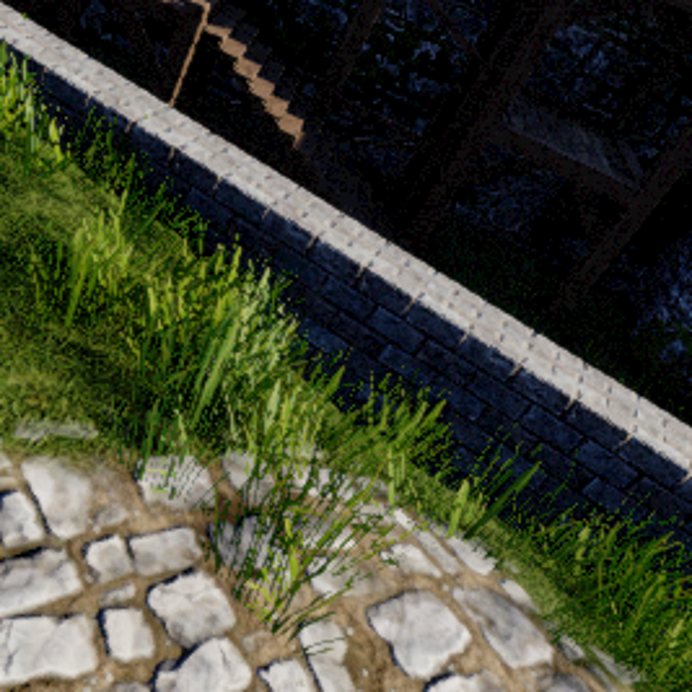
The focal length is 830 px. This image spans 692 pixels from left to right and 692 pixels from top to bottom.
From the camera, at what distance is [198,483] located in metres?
3.33

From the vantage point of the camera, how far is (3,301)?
356cm

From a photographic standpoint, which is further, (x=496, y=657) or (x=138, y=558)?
(x=496, y=657)

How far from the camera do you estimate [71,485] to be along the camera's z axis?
3011 mm

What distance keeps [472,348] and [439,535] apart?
162 centimetres

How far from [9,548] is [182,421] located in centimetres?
99

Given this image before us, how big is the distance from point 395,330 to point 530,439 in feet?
3.55

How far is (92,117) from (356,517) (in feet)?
11.6

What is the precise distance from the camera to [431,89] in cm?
1740

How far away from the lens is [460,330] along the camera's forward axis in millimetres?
5375

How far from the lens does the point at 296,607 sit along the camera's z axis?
10.3 feet

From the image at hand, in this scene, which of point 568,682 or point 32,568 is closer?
point 32,568

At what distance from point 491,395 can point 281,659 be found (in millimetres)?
2905

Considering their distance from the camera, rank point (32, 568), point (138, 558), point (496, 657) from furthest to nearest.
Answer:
1. point (496, 657)
2. point (138, 558)
3. point (32, 568)

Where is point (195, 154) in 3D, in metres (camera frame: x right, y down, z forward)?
(-1.05, -1.32, 5.47)

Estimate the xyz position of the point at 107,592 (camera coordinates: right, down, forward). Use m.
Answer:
(-0.82, 0.81, 2.79)

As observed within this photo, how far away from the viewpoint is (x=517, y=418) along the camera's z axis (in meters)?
5.53

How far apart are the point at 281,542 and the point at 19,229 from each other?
2.09 m

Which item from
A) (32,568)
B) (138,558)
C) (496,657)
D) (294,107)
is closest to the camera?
(32,568)

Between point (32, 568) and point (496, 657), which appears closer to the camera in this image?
point (32, 568)

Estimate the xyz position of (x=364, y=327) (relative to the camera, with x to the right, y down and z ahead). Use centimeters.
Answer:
(8, -15, 558)

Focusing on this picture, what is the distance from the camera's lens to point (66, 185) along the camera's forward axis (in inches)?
178

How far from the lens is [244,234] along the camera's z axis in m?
5.55
